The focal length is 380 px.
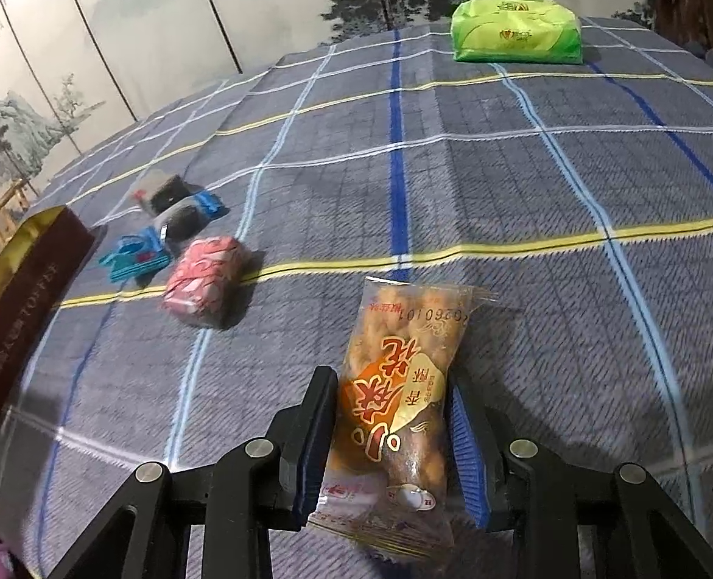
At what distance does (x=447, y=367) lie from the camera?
112mm

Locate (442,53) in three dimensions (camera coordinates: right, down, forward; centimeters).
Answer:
(9.1, -26.4, 35.3)

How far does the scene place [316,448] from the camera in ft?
0.282

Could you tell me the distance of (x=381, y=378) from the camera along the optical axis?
0.369 feet

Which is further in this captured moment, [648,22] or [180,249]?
[648,22]

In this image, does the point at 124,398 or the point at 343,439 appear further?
the point at 124,398

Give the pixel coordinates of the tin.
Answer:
[16, 318]

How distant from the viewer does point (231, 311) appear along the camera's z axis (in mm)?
188

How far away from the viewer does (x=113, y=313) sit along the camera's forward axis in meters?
0.224

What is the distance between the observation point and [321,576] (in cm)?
9.8

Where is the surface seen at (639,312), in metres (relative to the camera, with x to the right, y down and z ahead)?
(0.114, 0.010, 0.120)

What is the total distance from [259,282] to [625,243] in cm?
18.5

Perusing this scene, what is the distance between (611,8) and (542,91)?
41.52 inches

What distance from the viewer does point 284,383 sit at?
0.500 ft

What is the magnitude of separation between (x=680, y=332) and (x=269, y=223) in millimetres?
226

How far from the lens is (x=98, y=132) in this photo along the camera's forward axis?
1.228 metres

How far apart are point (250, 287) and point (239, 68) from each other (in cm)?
113.9

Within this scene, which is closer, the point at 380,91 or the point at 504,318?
the point at 504,318

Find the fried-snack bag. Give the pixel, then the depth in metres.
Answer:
(400, 410), 0.105 metres
